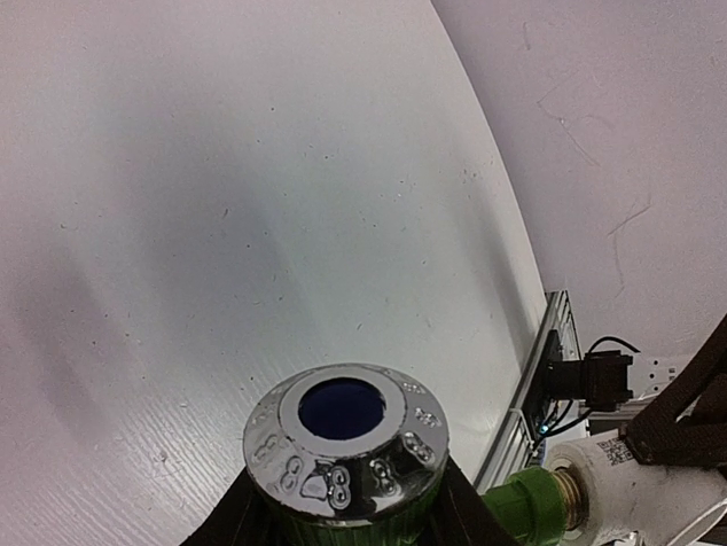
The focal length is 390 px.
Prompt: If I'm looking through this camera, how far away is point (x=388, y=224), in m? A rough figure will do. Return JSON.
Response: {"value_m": 0.33}

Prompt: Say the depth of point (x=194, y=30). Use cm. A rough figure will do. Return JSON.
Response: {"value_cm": 21}

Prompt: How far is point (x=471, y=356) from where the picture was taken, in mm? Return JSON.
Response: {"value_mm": 415}

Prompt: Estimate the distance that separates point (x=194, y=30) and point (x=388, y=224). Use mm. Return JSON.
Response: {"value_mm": 219}

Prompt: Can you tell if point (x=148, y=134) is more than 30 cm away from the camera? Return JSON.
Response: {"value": false}

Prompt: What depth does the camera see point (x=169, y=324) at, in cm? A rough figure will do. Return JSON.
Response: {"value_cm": 19}

